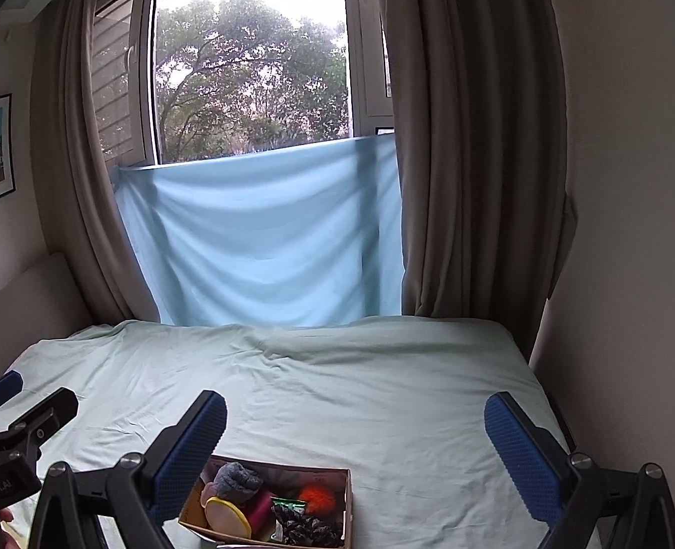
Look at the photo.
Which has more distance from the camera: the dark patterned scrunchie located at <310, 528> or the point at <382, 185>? The point at <382, 185>
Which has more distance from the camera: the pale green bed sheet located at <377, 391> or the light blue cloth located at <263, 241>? The light blue cloth
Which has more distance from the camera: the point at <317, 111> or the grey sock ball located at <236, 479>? The point at <317, 111>
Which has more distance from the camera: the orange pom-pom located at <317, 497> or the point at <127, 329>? The point at <127, 329>
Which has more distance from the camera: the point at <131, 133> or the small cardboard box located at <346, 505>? The point at <131, 133>
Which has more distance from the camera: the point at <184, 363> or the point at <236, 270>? The point at <236, 270>
